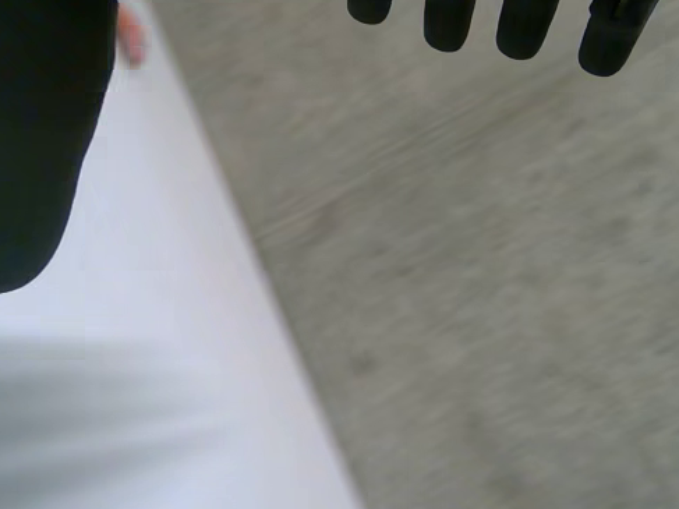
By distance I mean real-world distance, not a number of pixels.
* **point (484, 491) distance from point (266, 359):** 27.4 centimeters
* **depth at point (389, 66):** 71.6 centimeters
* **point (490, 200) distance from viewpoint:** 64.7 centimeters
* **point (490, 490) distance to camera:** 59.0 centimeters
